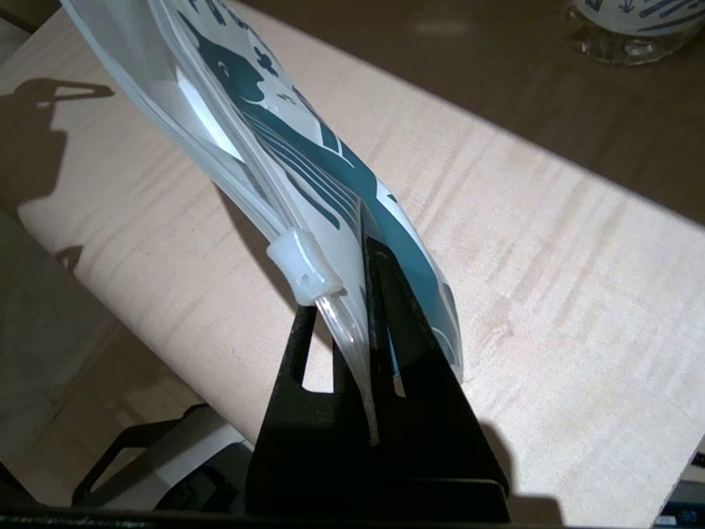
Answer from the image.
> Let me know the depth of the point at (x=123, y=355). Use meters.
1.038 m
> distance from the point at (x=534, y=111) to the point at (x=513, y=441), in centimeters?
17.2 cm
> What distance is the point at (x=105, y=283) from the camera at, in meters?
0.264 m
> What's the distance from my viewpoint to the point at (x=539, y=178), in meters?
0.252 m
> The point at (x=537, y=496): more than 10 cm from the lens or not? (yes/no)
yes
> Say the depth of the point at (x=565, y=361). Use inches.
8.7 in
